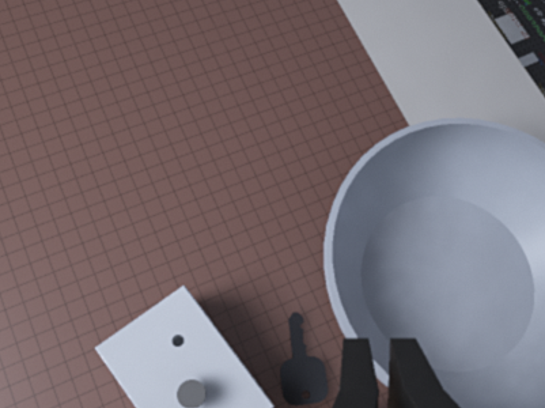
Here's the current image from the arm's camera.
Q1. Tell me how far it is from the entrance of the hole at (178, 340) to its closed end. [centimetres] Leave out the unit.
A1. 0.7

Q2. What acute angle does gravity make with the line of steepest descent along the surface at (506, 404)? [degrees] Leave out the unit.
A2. 29

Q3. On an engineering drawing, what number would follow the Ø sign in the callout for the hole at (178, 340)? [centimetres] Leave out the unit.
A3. 0.5

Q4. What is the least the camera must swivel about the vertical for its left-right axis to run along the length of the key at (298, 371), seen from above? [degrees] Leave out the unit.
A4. 84

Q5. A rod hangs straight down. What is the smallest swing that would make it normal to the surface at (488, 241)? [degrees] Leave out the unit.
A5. 0

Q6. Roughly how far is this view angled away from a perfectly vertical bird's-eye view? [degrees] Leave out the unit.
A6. 22

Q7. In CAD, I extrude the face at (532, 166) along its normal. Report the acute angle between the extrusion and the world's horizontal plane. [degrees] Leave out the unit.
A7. 19

